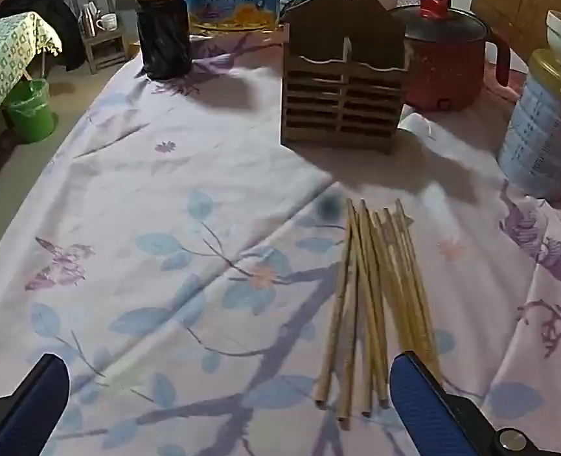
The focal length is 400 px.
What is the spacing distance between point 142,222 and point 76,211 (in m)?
0.081

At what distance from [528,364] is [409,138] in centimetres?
32.3

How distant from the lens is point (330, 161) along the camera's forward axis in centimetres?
47.5

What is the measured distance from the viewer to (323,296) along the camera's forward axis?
0.349 m

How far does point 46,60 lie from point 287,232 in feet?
8.836

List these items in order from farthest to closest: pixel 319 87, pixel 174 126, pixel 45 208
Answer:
pixel 174 126 → pixel 319 87 → pixel 45 208

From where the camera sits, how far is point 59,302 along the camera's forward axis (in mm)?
317

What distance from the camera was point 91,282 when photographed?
336 mm

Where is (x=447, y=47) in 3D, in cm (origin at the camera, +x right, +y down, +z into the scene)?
(23.2, -24.3, 46.7)

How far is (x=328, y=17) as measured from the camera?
1.365 ft

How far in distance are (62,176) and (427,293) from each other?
1.371 feet

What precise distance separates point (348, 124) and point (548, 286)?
0.302 metres

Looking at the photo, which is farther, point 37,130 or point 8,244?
point 37,130

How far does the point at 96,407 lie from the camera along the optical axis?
0.260 meters

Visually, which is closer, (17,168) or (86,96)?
(17,168)

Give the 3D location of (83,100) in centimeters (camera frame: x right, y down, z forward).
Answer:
(-106.8, -72.4, 193.0)

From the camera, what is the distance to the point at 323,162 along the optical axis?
0.473 m

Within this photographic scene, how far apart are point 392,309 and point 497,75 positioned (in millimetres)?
463

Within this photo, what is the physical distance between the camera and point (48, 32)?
1575 millimetres

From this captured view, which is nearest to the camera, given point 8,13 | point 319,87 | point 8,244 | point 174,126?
point 8,244

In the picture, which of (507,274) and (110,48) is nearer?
(507,274)

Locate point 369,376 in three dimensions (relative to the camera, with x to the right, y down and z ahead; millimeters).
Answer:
(73, 117, 298)

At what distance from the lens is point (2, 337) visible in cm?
28.2
